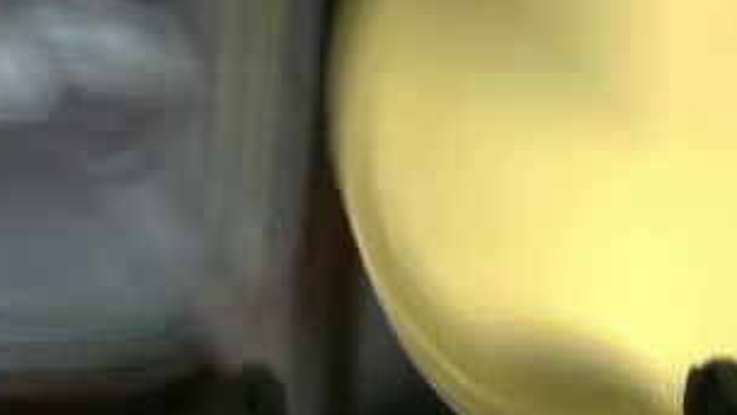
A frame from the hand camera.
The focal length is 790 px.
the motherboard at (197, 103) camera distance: motherboard not visible
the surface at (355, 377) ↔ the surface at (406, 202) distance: 5 centimeters
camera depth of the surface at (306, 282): 21 centimeters
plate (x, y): (655, 100)
